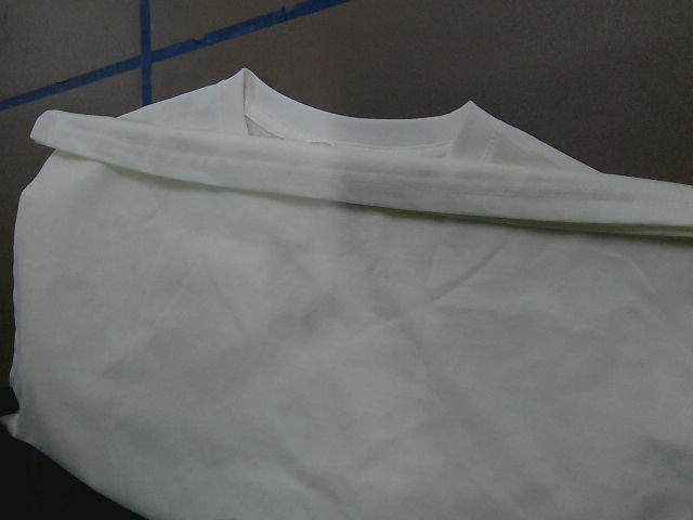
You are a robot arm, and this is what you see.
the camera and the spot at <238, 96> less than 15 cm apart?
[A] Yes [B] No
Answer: [B] No
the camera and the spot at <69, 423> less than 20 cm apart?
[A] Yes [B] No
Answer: [B] No
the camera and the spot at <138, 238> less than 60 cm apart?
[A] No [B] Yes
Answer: [B] Yes
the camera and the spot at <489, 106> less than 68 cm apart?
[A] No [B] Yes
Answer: [B] Yes
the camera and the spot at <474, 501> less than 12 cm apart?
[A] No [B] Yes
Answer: [A] No
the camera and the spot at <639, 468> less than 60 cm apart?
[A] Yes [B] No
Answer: [A] Yes
